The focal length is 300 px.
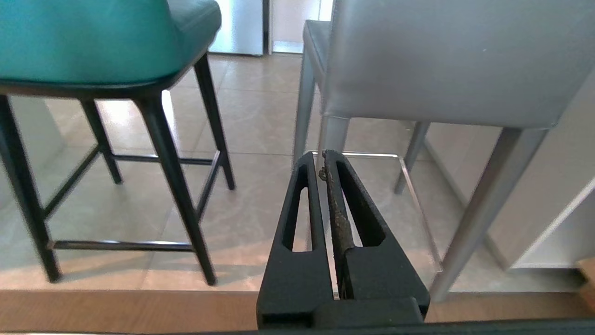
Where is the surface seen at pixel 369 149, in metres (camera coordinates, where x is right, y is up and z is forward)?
(0.323, 0.086, 1.365)

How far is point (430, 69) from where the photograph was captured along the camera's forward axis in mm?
413

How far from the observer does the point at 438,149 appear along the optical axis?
1.19 m

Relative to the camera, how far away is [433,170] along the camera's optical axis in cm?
127.6

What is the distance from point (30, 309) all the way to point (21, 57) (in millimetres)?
644

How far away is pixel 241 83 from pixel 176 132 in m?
0.62

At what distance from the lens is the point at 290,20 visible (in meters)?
2.09

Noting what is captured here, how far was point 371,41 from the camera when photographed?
38.9 cm

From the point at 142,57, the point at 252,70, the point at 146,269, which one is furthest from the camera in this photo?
the point at 252,70

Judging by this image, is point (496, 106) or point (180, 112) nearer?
point (496, 106)

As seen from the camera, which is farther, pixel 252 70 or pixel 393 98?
pixel 252 70

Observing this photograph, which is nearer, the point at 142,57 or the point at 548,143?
the point at 142,57

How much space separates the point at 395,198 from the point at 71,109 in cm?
156.1

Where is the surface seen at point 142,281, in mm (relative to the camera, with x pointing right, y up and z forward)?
(-416, -303, 795)

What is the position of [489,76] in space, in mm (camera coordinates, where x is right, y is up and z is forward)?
(271, 130, 421)

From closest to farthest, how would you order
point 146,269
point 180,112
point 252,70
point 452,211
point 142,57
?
1. point 142,57
2. point 146,269
3. point 452,211
4. point 180,112
5. point 252,70

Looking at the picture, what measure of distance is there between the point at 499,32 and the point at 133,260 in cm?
96.1

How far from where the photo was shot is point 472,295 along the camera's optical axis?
2.727 feet

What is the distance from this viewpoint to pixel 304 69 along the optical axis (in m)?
0.81

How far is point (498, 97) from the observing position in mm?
441

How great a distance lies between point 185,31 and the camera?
1.663 feet

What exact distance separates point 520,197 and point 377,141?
717 millimetres

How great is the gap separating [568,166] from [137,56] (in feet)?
2.82
